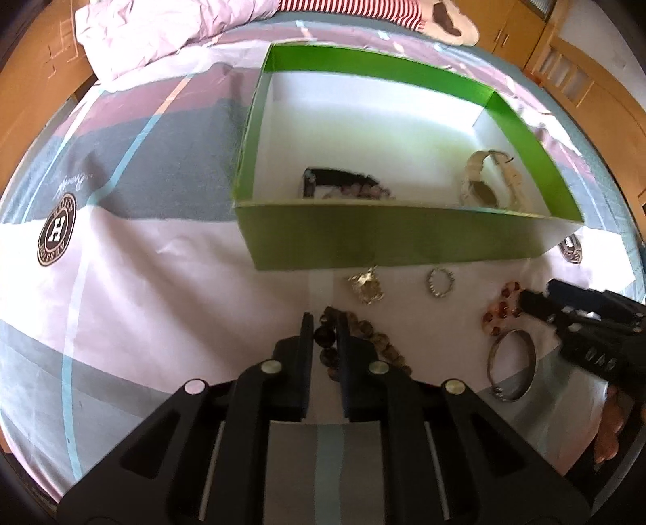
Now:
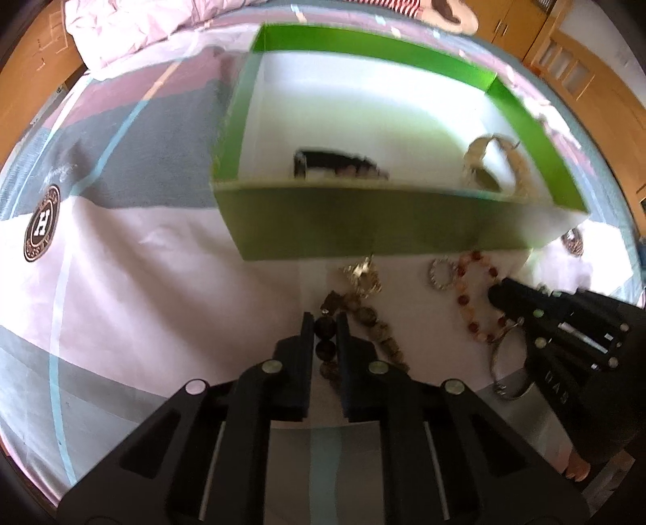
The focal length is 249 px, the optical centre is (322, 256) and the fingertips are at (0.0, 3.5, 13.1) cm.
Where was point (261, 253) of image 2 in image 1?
[274, 264]
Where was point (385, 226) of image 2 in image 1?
[385, 240]
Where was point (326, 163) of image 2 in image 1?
[333, 182]
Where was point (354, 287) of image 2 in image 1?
[358, 295]
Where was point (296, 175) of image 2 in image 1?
[305, 193]
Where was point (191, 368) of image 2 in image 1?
[205, 369]
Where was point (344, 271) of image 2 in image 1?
[349, 280]
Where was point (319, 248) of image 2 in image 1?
[326, 260]
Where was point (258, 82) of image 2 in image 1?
[268, 101]
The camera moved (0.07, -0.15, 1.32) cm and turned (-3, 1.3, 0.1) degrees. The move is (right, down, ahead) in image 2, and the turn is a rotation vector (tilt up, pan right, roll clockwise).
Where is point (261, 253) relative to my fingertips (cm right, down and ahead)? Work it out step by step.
Same point in image 1: (274, 264)
Lens distortion: small
With the camera's turn undone = (274, 264) rotated by (3, -1.3, -0.1) degrees = (268, 251)
Parallax in x = 268 − 261 = 7 px, too small to triangulate
Estimated depth ≈ 13.3 cm
Right of the camera = (x − centre x) × depth / focal length = (261 − 322) × 13.3 / 249 = -3.3 cm
Down from the camera = (y − centre y) × depth / focal length = (253 − 256) × 13.3 / 249 = -0.2 cm
From the fingertips = (right, down, depth) − fingertips = (-3.3, -0.2, 13.3) − (0.0, 3.5, 13.1) = (-3.3, -3.7, 0.2) cm
Between the fingers? no
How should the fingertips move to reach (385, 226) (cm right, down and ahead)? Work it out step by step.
Same point in image 1: (385, 240)
Lens distortion: small
With the camera's turn undone = (385, 240) rotated by (3, -1.3, -0.1) degrees = (379, 227)
Parallax in x = 379 − 385 = -6 px, too small to triangulate
Estimated depth ≈ 11.4 cm
Right of the camera = (x − centre x) × depth / focal length = (385 − 322) × 11.4 / 249 = 2.9 cm
Down from the camera = (y − centre y) × depth / focal length = (226 − 256) × 11.4 / 249 = -1.4 cm
From the fingertips = (right, down, depth) − fingertips = (2.9, -1.4, 11.4) − (0.0, 3.5, 13.1) = (2.9, -4.9, -1.7) cm
Between the fingers? no
